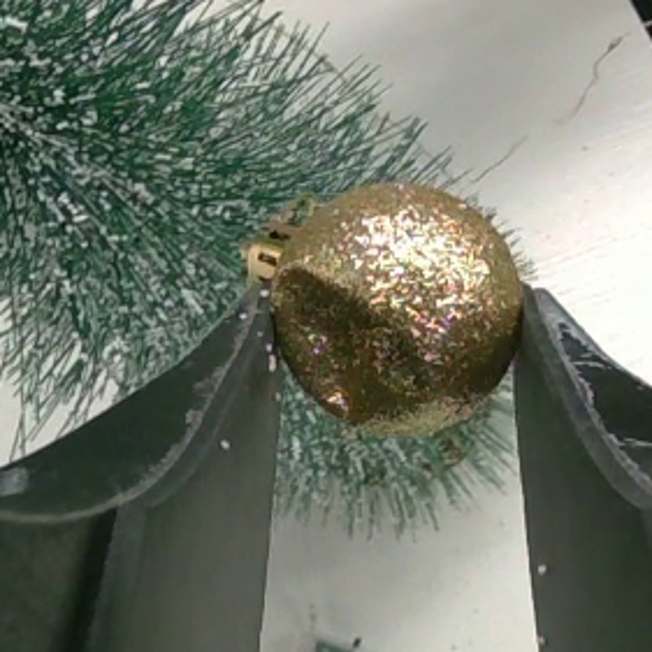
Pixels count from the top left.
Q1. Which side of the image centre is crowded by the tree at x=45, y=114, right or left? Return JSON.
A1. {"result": "left"}

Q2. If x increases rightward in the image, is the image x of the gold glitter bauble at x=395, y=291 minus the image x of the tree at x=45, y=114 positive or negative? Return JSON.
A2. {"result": "positive"}

